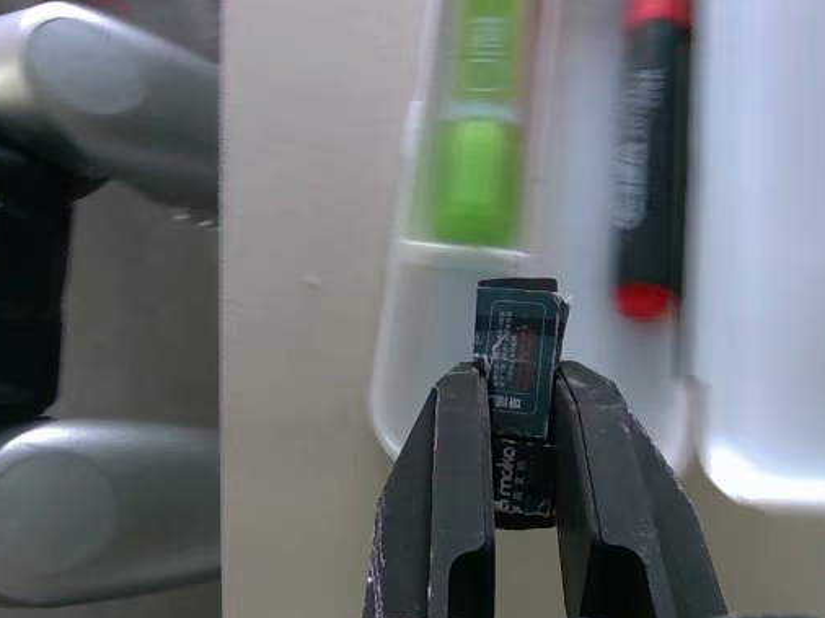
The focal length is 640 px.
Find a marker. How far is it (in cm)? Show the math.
Location: (652, 124)
Edges: (618, 138), (685, 139)
Size in the image = sqrt((685 - 618)^2 + (139 - 138)^2) = 67 px
Actual size ≈ 2.0 cm
Distance from the camera = focal length * actual size / size in the image = 640 * 2.0 / 67 = 19.1 cm
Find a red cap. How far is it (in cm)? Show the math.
Location: (643, 300)
Edges: (617, 302), (674, 302)
Size in the image = 674 - 617 = 57 px
Actual size ≈ 1.6 cm
Distance from the camera = focal length * actual size / size in the image = 640 * 1.6 / 57 = 18.0 cm
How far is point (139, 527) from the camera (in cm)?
32.4
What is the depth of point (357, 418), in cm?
18.5
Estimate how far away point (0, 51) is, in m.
0.327
